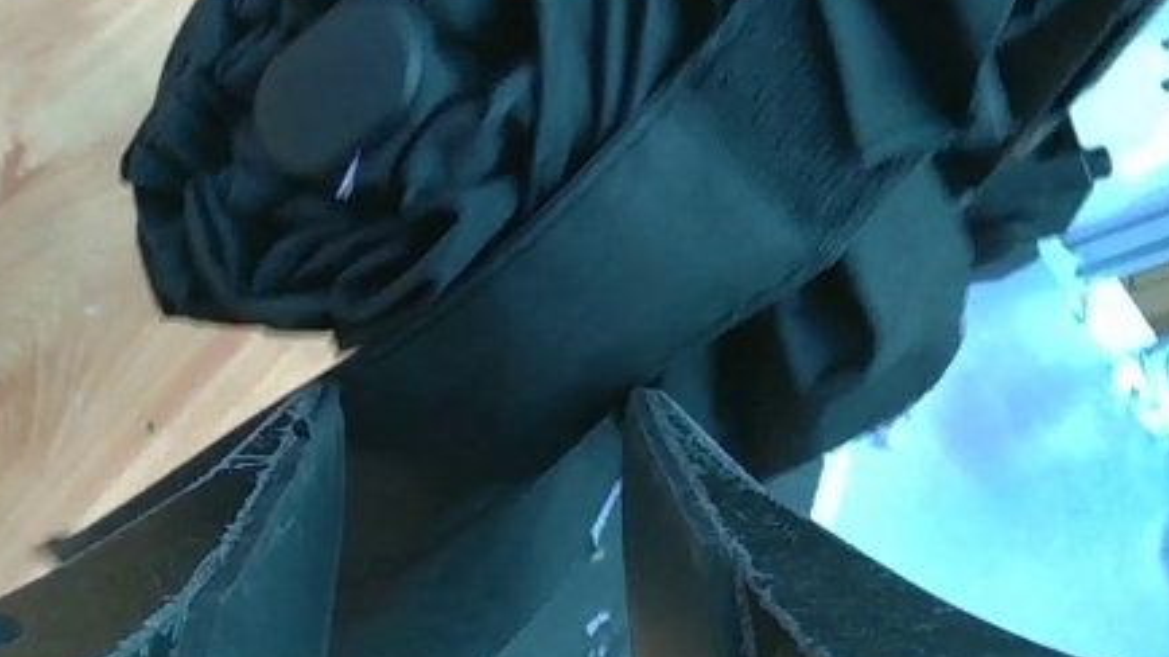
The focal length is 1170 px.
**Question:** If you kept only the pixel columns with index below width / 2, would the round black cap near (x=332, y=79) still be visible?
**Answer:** yes

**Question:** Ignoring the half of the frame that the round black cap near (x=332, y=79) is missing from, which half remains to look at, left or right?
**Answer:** left

